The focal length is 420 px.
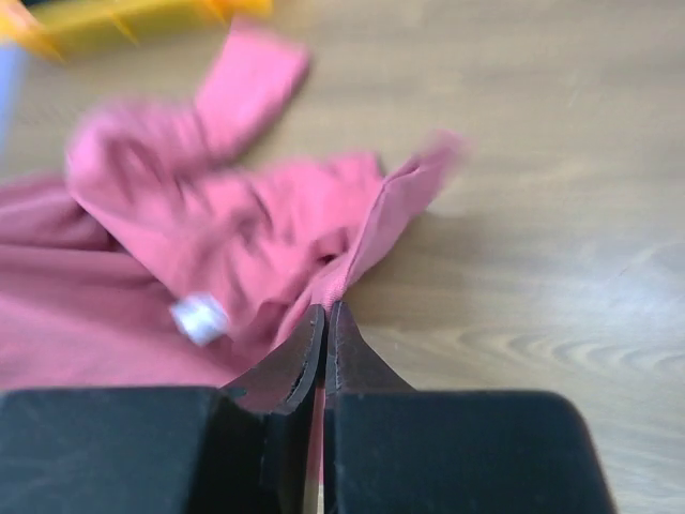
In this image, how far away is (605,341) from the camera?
282 millimetres

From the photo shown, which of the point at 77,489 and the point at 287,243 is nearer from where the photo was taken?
the point at 77,489

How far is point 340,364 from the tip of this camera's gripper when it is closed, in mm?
59

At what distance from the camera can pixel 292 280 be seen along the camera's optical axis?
1.053 feet

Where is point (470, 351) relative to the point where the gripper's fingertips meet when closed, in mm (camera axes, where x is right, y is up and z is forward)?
(98, -48, 162)

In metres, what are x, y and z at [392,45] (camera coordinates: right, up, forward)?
(0.044, 0.198, 0.388)

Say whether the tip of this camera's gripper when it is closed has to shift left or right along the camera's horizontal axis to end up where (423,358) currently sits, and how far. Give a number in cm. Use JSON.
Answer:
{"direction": "right", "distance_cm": 6.5}

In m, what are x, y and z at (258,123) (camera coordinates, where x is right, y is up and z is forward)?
(-0.083, 0.132, 0.408)

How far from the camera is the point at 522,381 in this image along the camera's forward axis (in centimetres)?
29.5

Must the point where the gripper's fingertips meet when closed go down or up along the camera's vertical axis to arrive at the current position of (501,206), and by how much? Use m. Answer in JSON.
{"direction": "up", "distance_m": 0.061}

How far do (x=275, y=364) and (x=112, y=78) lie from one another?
1.865ft

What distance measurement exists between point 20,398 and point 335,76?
0.415 m

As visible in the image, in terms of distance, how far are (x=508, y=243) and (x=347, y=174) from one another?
140 mm

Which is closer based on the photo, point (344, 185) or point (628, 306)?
point (628, 306)

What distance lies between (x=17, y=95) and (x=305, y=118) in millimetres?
472

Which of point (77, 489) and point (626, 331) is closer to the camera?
point (77, 489)

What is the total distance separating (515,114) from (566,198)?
8.1 centimetres

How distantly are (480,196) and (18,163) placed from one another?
1.944 ft

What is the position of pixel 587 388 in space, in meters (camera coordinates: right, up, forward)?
(0.162, -0.086, 0.280)

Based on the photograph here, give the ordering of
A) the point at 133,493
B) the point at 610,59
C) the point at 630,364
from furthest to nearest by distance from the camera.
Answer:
the point at 610,59, the point at 630,364, the point at 133,493

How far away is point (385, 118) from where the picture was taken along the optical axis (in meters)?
0.375

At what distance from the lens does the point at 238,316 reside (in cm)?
32.0

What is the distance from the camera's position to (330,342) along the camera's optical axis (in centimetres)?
10.8

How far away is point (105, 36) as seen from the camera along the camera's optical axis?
1.624ft

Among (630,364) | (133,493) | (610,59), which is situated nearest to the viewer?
(133,493)

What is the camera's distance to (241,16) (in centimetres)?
44.7

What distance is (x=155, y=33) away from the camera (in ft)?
1.585
